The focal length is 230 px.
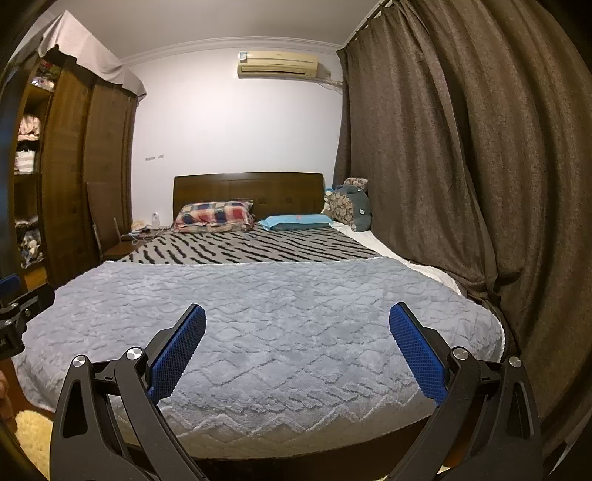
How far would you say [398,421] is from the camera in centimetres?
30.9

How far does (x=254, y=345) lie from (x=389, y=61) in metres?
1.705

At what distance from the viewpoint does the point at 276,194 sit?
2.096m

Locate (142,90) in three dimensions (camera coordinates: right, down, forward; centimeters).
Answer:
(-163.2, -164.2, 160.9)

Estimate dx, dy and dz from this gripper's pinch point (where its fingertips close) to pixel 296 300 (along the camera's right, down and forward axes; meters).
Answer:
(0.000, 0.126, 0.520)

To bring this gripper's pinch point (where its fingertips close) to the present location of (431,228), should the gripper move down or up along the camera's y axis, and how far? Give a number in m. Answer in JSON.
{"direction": "up", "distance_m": 0.115}

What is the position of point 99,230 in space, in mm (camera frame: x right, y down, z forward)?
(-1520, -103, 1291)

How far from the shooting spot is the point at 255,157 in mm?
2054

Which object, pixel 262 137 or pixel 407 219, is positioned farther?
pixel 262 137

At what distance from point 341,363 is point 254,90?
2.354 metres

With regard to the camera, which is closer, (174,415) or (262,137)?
(174,415)

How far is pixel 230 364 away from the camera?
373mm

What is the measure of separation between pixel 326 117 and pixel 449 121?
156.1 centimetres

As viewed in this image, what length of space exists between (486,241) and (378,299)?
550mm

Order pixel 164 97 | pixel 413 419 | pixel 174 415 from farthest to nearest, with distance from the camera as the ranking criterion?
pixel 164 97
pixel 413 419
pixel 174 415

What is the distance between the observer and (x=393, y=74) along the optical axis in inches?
41.44

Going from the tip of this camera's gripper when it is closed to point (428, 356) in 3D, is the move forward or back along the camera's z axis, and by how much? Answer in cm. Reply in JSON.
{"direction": "back", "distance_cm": 5.5}

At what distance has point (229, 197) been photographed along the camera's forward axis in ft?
6.633

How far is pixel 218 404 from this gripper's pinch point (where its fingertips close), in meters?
0.306

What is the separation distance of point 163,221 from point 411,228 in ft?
7.049

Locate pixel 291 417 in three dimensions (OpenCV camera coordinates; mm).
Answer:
(-7, 280, 292)

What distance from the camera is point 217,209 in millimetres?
1727

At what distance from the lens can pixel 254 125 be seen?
1980mm

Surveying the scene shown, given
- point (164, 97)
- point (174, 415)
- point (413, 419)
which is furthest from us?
point (164, 97)

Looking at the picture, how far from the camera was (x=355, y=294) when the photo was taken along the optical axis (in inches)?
26.89

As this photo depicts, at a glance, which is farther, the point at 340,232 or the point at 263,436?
the point at 340,232

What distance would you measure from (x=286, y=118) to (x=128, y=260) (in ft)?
6.086
